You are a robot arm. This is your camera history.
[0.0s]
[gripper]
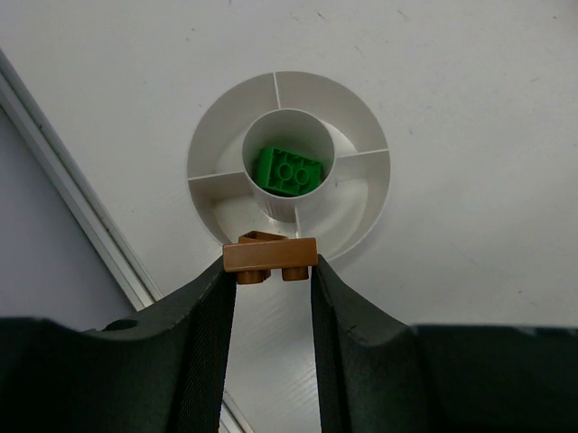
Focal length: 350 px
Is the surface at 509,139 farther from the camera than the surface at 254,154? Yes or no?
yes
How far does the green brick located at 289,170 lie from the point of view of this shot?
275 mm
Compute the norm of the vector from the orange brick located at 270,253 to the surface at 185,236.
239 mm
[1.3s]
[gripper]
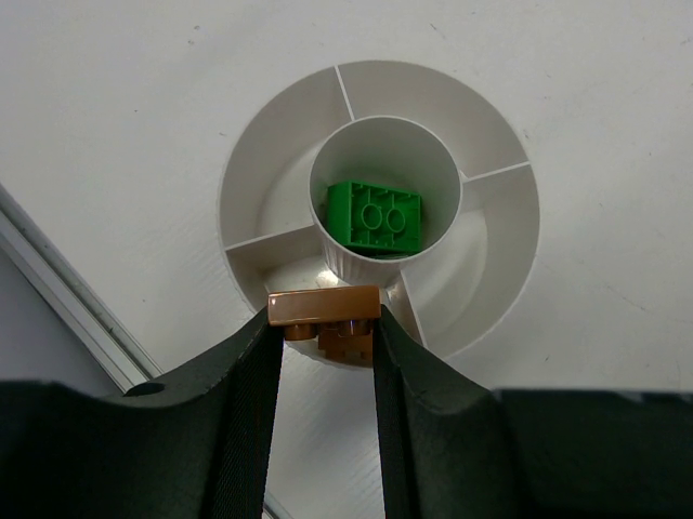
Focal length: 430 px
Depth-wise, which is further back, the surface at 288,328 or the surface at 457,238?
the surface at 457,238
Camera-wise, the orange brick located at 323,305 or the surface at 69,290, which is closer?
the orange brick located at 323,305
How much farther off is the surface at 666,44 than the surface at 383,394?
201 mm
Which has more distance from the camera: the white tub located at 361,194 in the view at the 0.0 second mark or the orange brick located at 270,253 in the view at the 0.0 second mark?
the white tub
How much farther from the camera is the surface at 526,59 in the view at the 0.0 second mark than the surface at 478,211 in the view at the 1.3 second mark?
104 mm
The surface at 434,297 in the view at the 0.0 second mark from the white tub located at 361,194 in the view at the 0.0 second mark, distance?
119 mm
